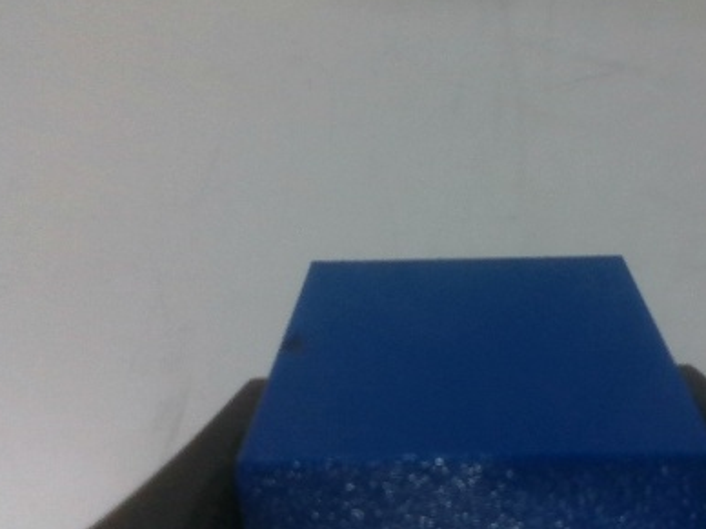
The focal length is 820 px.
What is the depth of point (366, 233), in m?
0.221
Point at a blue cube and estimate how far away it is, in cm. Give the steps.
Location: (479, 429)
Endpoints: (259, 407), (694, 407)
Size in pixels = 694 - 259 = 435 px
True size ≈ 5.5 cm
Depth = focal length × true size / size in pixels = 820 × 5.5 / 435 = 10.4 cm
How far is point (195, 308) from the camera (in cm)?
22.2
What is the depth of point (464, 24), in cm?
20.8
